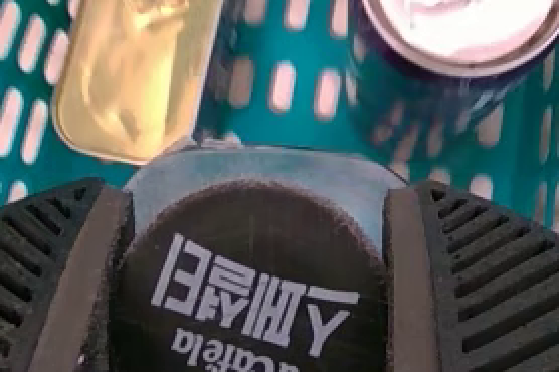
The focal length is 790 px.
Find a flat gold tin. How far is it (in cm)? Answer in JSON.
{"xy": [145, 39], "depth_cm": 30.1}
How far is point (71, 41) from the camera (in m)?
0.302
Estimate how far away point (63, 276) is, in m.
0.098
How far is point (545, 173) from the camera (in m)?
0.298
